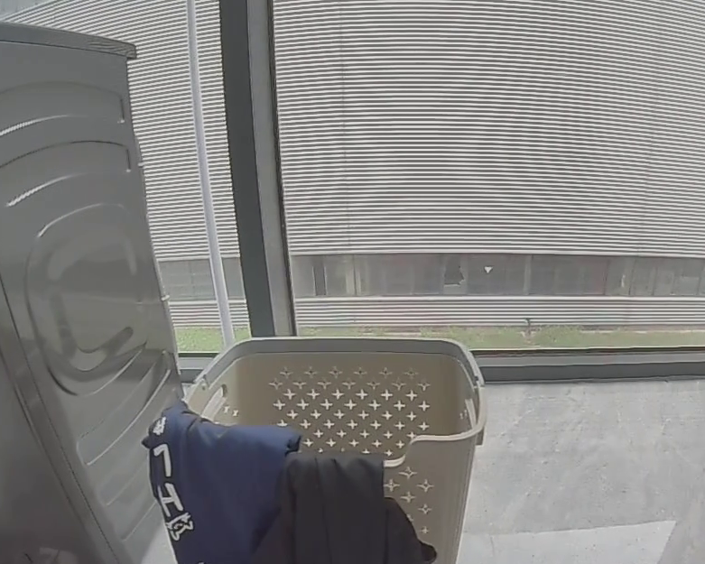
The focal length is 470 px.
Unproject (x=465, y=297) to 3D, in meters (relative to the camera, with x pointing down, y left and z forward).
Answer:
(0.039, -0.307, 1.254)

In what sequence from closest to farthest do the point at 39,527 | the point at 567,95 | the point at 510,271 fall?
the point at 39,527
the point at 567,95
the point at 510,271

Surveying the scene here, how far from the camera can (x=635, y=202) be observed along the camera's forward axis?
3.672 feet

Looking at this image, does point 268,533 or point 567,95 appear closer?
point 268,533

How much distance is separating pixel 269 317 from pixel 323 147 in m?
0.44

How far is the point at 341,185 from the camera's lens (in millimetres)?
1190

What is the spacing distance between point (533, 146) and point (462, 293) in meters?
0.43

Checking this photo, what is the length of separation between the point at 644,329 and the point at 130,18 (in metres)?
1.64

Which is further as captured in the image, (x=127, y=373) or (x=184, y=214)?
(x=184, y=214)

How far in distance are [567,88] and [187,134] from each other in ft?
3.10

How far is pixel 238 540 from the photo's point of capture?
1.642 ft

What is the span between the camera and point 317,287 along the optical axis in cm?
128.5

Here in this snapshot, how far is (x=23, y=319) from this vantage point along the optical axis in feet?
1.70

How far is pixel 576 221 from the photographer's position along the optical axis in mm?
1156

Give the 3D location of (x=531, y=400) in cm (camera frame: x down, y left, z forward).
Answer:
(30.4, -46.3, 113.4)

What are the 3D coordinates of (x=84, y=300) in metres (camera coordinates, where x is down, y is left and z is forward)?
(0.019, 0.389, 0.639)

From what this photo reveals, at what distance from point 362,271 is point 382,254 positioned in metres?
0.07

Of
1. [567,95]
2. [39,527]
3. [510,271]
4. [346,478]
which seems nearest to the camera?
[346,478]

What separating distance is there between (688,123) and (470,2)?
0.65 m

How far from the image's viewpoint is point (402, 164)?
1.16 meters

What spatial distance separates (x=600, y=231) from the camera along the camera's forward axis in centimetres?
115.5

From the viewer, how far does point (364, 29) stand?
106.1cm
